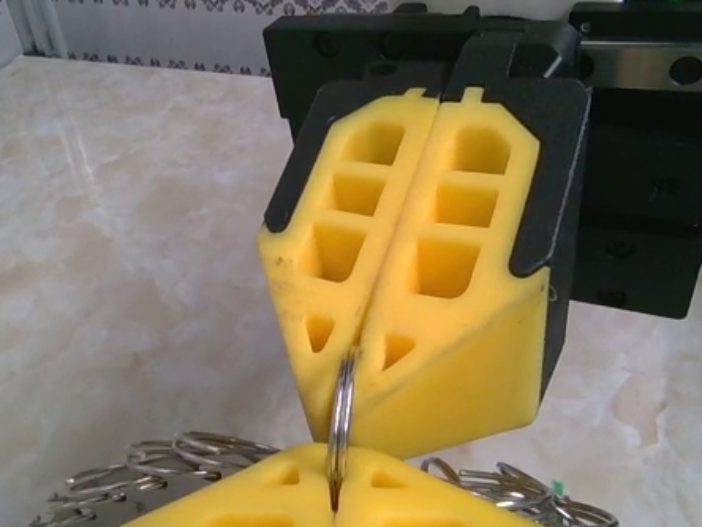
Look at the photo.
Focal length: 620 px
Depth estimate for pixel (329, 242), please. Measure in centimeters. 10.9
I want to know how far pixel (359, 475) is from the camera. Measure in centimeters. 8.1
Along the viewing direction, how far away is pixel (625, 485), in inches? 12.2
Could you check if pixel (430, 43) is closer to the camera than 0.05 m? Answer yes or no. No
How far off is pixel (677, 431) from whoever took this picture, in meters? 0.332
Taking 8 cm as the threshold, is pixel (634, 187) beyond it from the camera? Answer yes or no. Yes
